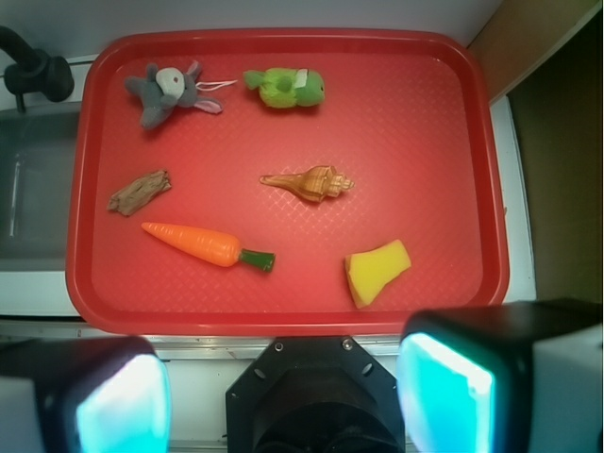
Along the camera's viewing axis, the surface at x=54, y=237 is 29.7 cm out.
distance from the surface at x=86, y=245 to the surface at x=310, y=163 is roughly 22.8 cm
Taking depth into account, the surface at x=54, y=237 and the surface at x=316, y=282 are 26.3 cm apart.
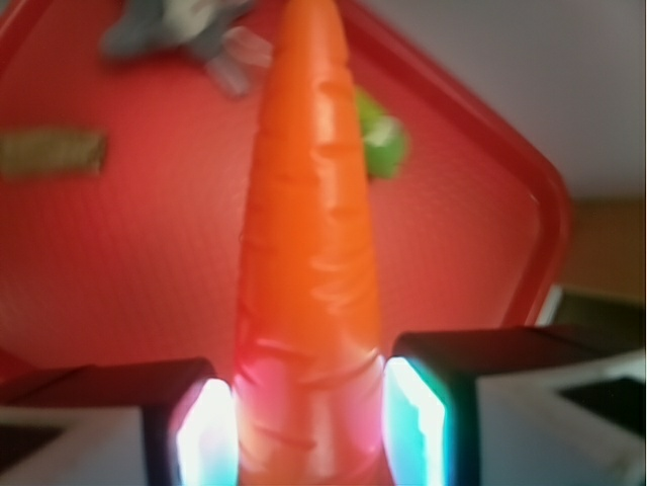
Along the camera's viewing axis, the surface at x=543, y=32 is 16.8 cm out.
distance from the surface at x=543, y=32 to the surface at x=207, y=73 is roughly 19.0 cm
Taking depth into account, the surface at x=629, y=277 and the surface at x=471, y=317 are 11.1 cm apart.
